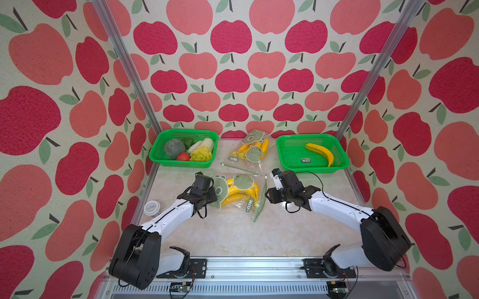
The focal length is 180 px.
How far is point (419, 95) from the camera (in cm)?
68.3
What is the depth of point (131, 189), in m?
0.900
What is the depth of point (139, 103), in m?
1.019
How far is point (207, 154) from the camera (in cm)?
104.5
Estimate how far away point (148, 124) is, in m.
1.119
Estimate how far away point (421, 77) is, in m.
0.681
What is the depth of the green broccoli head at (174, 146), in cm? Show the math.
Actual span: about 10.4 cm
Opposite edges: (167, 140), (180, 153)
Apparent span = sqrt((180 - 167)^2 + (153 - 140)^2) = 18 px
Depth = focal length * actual span / apparent span = 180 * 10.4 / 18 = 104.0 cm
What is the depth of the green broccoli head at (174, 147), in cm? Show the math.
Actual span: about 11.4 cm
Opposite edges: (167, 154), (181, 140)
Apparent span = sqrt((181 - 167)^2 + (154 - 140)^2) = 20 px
Depth = focal length * actual span / apparent span = 180 * 11.4 / 20 = 102.6 cm
